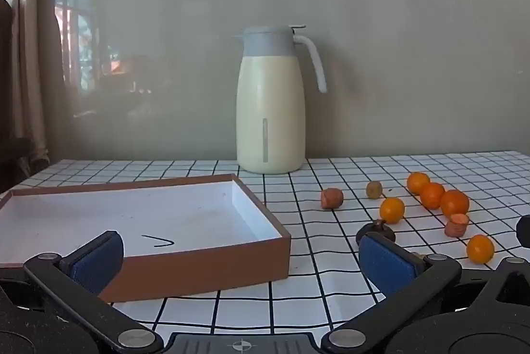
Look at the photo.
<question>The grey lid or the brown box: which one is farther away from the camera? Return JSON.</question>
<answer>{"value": "grey lid"}</answer>
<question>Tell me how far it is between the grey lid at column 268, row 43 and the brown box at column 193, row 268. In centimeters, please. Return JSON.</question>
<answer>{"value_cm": 44.2}</answer>
